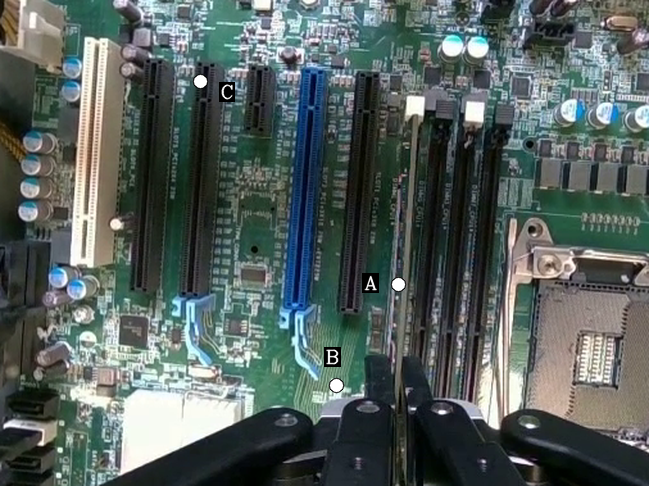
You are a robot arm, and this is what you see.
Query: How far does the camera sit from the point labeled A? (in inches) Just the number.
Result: 7.6
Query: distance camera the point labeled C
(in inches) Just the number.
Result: 7.5
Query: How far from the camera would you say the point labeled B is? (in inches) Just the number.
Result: 7.9
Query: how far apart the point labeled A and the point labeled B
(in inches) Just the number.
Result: 1.9
